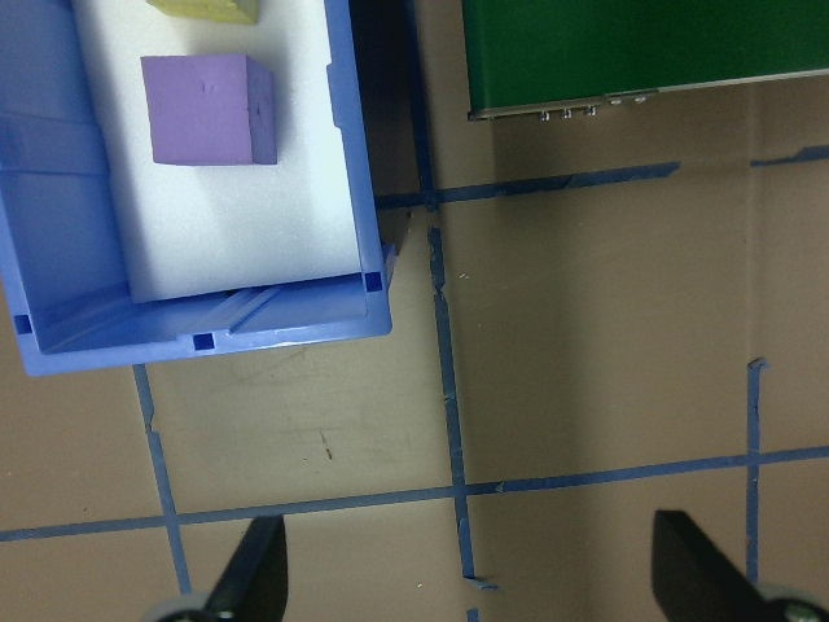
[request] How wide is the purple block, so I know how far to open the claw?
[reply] Approx. 7.3 centimetres
